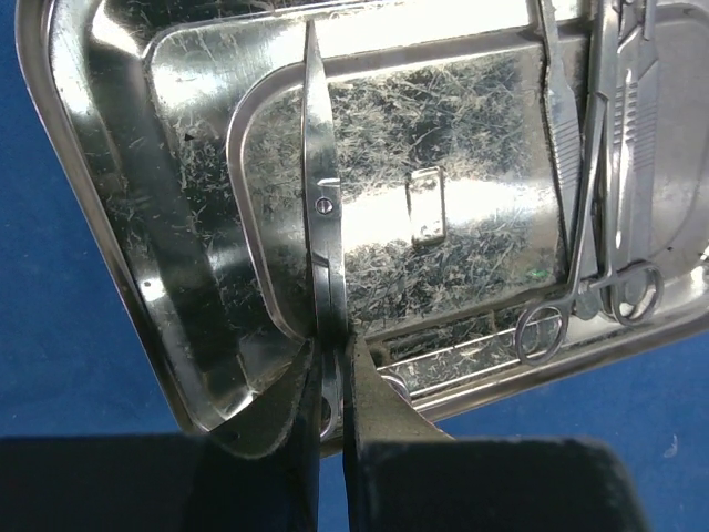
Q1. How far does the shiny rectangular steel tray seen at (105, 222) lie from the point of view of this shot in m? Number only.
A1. 0.113

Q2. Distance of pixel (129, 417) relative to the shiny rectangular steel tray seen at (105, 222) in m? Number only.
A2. 0.066

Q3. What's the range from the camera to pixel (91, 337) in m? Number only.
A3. 0.125

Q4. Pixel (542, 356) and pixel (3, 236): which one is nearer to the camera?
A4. pixel (3, 236)

